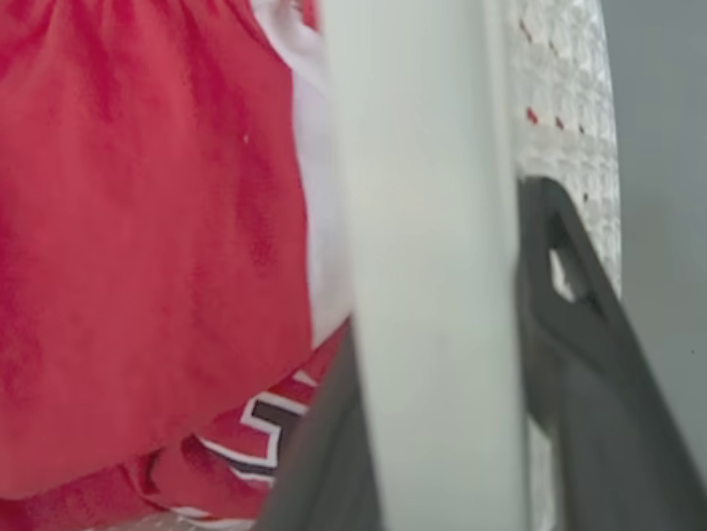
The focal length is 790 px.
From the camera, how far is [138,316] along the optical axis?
0.18 meters

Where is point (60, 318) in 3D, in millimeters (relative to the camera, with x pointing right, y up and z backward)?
(-62, -10, -181)

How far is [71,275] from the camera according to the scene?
0.18 m

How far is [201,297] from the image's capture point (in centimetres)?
17.4

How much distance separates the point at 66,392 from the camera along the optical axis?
7.15 inches

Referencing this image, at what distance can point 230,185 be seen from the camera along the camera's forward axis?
6.73 inches

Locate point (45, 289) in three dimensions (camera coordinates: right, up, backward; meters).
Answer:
(-0.065, -0.004, -0.182)

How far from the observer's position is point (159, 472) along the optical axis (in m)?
0.20

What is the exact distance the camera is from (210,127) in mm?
170

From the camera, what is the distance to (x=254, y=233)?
0.17 meters

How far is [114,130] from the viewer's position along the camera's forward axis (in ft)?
0.57
